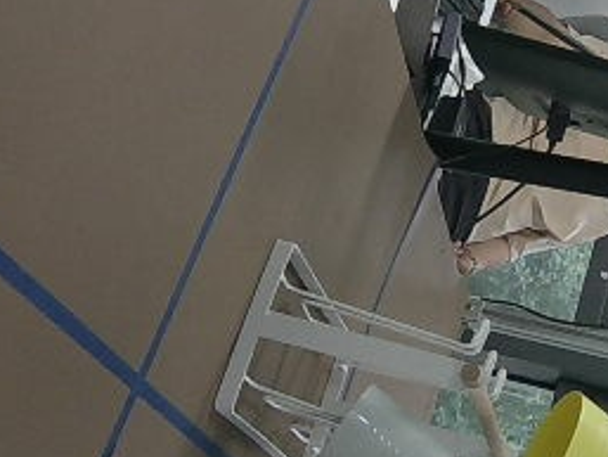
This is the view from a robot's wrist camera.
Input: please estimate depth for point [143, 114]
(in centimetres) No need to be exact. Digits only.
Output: 60
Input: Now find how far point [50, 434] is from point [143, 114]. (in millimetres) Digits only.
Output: 171
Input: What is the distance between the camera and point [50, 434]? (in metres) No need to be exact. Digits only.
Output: 0.58
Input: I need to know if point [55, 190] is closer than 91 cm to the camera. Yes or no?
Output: yes
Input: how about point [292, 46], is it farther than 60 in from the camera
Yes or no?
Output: no
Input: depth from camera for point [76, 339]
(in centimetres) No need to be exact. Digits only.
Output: 59
